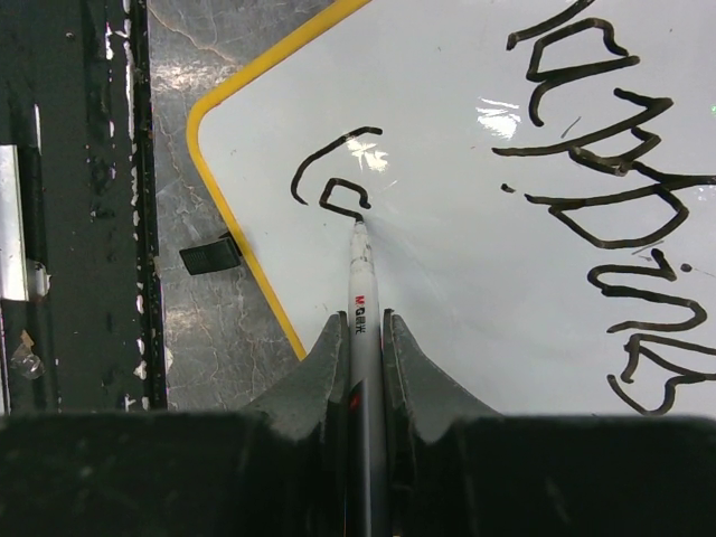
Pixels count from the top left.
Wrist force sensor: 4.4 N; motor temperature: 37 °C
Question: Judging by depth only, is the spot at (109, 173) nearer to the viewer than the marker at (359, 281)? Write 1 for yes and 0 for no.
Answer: 0

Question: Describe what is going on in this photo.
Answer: A dark gripper holds a white marker with its tip against a white board. The board has a yellow edge and several black handwritten strokes on it. It lies on a grey, scuffed surface, with a dark, worn strip on the left.

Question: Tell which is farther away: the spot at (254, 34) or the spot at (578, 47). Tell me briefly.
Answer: The spot at (254, 34), I'd say.

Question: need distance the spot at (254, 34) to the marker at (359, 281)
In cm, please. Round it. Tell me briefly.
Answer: My estimate is 15 cm.

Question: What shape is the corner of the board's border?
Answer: The corner of the border is rounded.

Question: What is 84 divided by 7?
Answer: 12

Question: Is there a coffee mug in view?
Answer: No, there is no coffee mug in view.

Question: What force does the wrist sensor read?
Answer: 4.4 N

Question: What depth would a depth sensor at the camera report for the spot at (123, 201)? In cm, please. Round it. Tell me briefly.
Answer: Somewhere near 23 cm.

